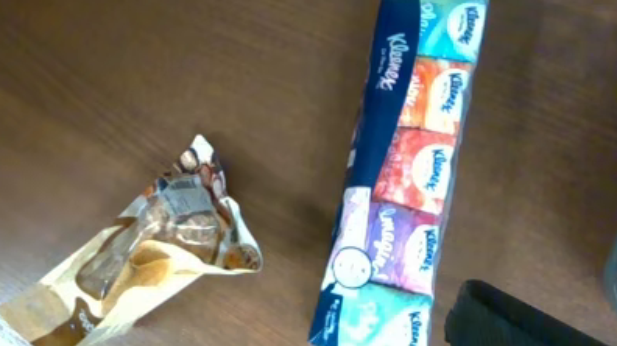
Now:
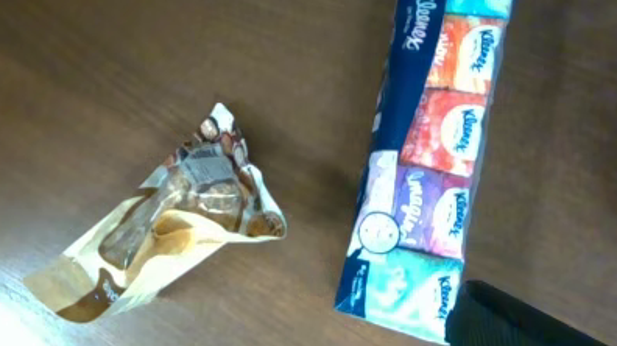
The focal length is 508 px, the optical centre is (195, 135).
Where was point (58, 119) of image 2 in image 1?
[39, 146]
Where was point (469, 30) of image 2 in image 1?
[439, 73]
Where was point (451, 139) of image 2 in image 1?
[421, 177]
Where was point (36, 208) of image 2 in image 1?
[14, 234]
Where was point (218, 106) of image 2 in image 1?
[198, 138]
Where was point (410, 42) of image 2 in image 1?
[383, 83]
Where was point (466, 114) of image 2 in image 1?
[436, 153]
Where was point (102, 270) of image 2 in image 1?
[78, 299]
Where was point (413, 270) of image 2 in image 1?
[385, 305]
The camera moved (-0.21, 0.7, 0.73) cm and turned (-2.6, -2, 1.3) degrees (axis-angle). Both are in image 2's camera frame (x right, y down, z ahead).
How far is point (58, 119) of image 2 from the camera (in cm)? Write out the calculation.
Match in image 1: (39, 146)
Lens distortion: small
With the camera's turn undone = (39, 146) rotated by (2.6, 2, -1.3) degrees = (58, 126)
Shift in y = 126 - 119 = 7 px, too small to triangulate
Estimated depth ≈ 49.3 cm
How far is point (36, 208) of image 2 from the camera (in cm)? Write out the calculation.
Match in image 1: (14, 234)
Lens distortion: small
With the camera's turn undone = (14, 234) rotated by (2.6, 2, -1.3) degrees = (37, 213)
Shift in y = 213 - 208 = 5 px, too small to triangulate
Estimated depth ≈ 48.3 cm
